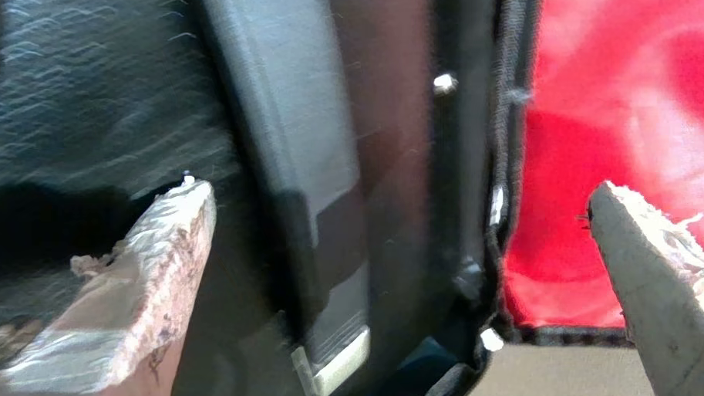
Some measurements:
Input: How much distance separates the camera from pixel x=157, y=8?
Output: 118 mm
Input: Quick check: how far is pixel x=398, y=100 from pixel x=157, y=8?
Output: 92 mm
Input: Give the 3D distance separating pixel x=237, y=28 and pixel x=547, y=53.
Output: 130 mm
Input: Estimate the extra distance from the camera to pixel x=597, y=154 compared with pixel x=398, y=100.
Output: 30 mm
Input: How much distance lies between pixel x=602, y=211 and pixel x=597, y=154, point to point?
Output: 116 mm
